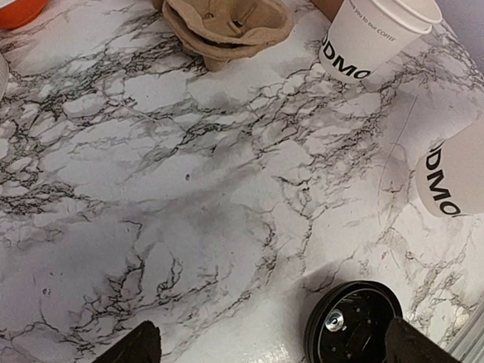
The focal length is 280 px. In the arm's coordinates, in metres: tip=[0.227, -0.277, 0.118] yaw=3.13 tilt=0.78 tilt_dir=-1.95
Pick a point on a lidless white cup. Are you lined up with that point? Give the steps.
Lidless white cup: at (377, 21)
Where the gripper would land if lowered vertically: (223, 305)
Offset right in the picture ≈ 0.103 m
Offset up in the picture ≈ 0.220 m
Picture right, in the arm's axes = (cos(yaw), sin(yaw)) = (cos(3.13), sin(3.13)) = (-1.000, 0.012)
Picture up, in the arm's axes = (-sin(yaw), cos(yaw)) = (-0.012, -1.000)
Move = offset right · picture right + offset up · picture up = 0.103 · (-1.000, 0.012) + 0.220 · (-0.012, -1.000) = (-0.106, -0.219) m
New position = tip + move = (0.227, -0.277) + (-0.106, -0.219) = (0.121, -0.496) m
Distance to move = √((-0.106)² + (-0.219)²) = 0.243 m
Lined up (within 0.02 m)? 0.243 ≥ 0.02, so no
